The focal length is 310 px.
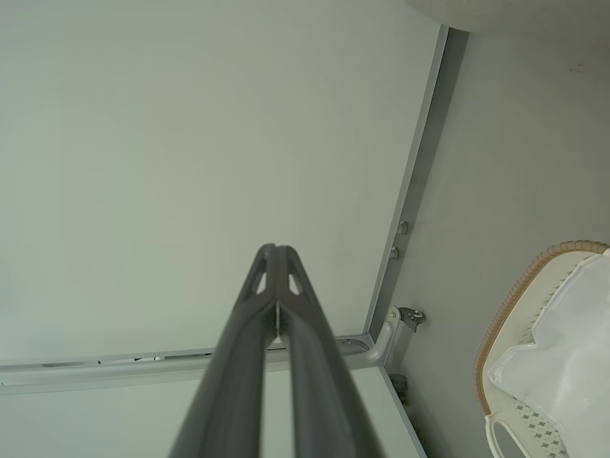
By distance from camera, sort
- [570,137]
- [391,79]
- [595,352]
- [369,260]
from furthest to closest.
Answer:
[369,260] > [391,79] > [570,137] > [595,352]

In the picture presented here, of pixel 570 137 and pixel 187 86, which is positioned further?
pixel 187 86

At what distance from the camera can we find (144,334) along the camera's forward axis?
91.7 centimetres

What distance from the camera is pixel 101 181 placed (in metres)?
0.676

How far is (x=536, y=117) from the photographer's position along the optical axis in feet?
1.898

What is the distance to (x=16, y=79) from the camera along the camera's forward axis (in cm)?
54.7

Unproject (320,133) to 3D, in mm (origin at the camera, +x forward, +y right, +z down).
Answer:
(739, 35, -219)

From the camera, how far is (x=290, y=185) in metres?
0.786

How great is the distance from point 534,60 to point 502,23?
289 millimetres

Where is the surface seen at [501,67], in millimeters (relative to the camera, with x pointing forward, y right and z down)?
(651, 381, -312)

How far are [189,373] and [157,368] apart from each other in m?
0.103

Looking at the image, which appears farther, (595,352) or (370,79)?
(370,79)

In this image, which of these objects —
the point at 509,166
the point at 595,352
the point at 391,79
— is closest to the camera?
the point at 595,352

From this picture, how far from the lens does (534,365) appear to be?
18.28 inches

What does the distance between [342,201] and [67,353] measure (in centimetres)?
102.2

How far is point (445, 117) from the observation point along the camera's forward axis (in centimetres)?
81.6

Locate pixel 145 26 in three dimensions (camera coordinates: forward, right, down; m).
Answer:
(0.576, -0.304, -0.390)

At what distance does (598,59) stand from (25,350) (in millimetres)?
1539

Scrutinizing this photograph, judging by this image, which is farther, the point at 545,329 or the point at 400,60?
the point at 400,60

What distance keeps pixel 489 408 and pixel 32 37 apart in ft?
3.326

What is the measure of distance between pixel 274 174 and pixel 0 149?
612 millimetres

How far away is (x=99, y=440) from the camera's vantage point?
0.698 m

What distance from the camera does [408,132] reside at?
0.775 meters
